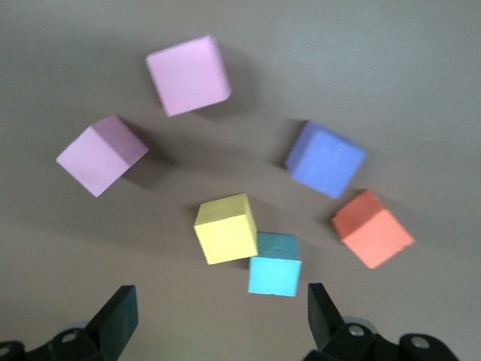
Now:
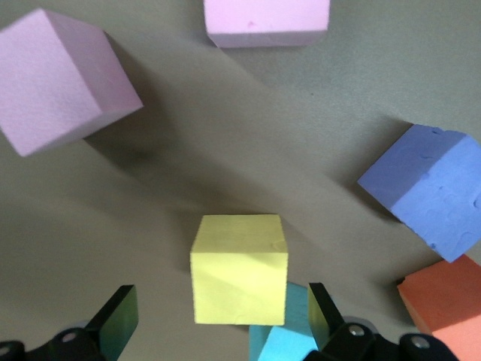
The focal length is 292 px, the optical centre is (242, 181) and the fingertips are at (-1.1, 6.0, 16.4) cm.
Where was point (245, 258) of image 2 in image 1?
[224, 222]
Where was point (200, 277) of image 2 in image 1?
[203, 238]
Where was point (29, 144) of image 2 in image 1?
[99, 191]
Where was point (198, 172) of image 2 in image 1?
[191, 179]
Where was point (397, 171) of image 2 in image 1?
[297, 154]
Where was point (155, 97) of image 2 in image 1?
[154, 143]
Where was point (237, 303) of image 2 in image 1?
[227, 249]
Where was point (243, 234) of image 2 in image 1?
[223, 209]
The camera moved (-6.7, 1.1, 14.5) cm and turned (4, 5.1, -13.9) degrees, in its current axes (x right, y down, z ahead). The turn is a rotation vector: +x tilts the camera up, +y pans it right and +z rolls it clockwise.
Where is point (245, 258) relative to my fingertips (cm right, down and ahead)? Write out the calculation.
Same point in image 1: (224, 222)
Lens distortion: small
Corrected for the turn = (224, 222) rotated by (-4, -5.1, 13.9) degrees = (185, 235)
Disparity in x = 185 - 245 = -60 px
Pixels from centre = 185 - 242 = -57 px
Depth = (focal length · move right - pixels from centre · move ahead) / disparity = (292 · (-6.7) - (-57) · 14.5) / (-60) = (-1956.4 - (-826.5)) / (-60) = -1129.9 / (-60) = 18.8 cm
Right of the camera = (x - centre x) · depth / focal length = (245 - 242) · 18.8 / 292 = 0.2 cm
Down from the camera = (y - centre y) · depth / focal length = (258 - 181) · 18.8 / 292 = 5.0 cm
Offset = (right, down, depth) - fingertips = (0.2, 5.0, 18.8) - (-1.1, 6.0, 16.4) = (1.3, -1.0, 2.4) cm
If I closed now, would that point be between the fingertips? no
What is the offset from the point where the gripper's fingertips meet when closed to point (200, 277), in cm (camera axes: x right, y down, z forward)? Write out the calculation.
Same point in image 1: (203, 238)
Lens distortion: small
Corrected for the turn = (203, 238) rotated by (-4, -5.1, 13.9) degrees = (160, 246)
Disparity in x = 160 - 200 = -40 px
Pixels from centre = 160 - 242 = -82 px
Depth = (focal length · move right - pixels from centre · move ahead) / disparity = (292 · (-6.7) - (-82) · 14.5) / (-40) = (-1956.4 - (-1189)) / (-40) = -767.4 / (-40) = 19.2 cm
Right of the camera = (x - centre x) · depth / focal length = (200 - 242) · 19.2 / 292 = -2.8 cm
Down from the camera = (y - centre y) · depth / focal length = (277 - 181) · 19.2 / 292 = 6.3 cm
Offset = (right, down, depth) - fingertips = (-2.8, 6.3, 19.2) - (-1.1, 6.0, 16.4) = (-1.7, 0.3, 2.8) cm
If I closed now, would that point be between the fingertips? no
